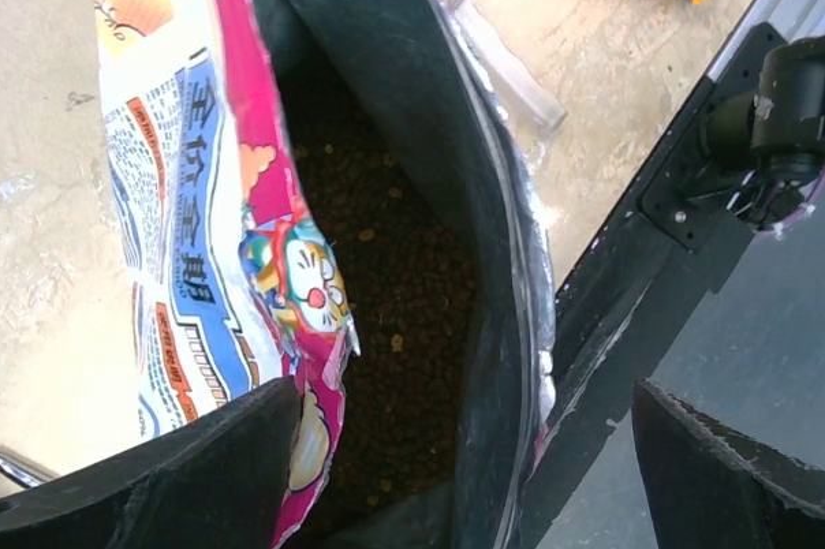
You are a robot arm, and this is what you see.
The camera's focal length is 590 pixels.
Side of the kibble located at column 407, row 288 with respect to the end effector: left or right?
(A) left
(B) right
A
What is the depth gap between the gripper fingertips and the kibble located at column 407, row 288, along the approach direction only?
(A) 141cm
(B) 65cm
(C) 30cm
(D) 14cm
D
